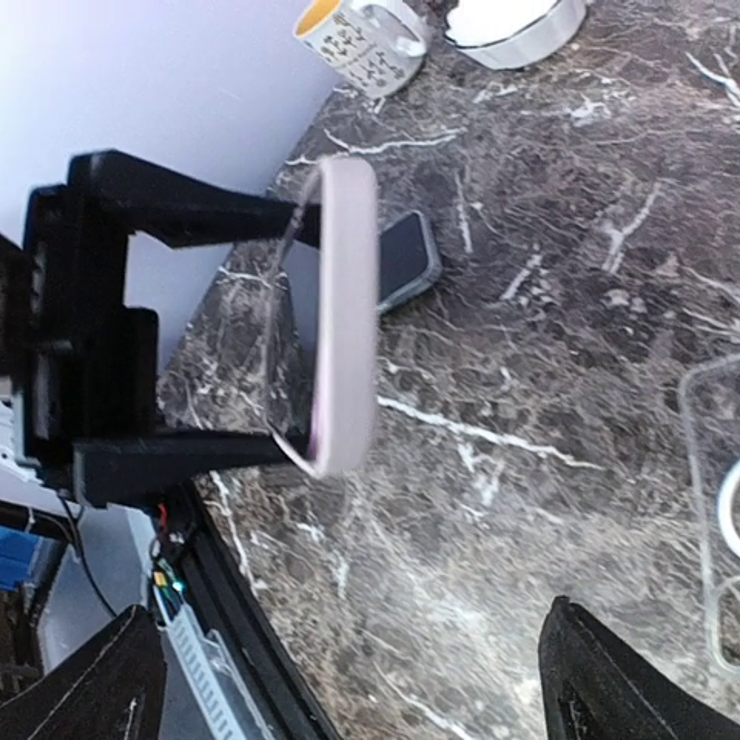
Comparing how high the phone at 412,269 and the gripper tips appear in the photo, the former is higher.
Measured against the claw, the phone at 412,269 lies right.
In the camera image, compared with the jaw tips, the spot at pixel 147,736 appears lower.
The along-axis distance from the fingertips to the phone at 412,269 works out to 32 centimetres.
